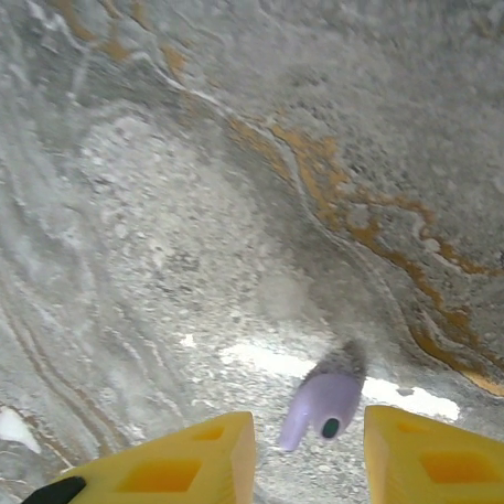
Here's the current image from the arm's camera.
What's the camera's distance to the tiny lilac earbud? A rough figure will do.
The tiny lilac earbud has a depth from the camera of 4 inches.
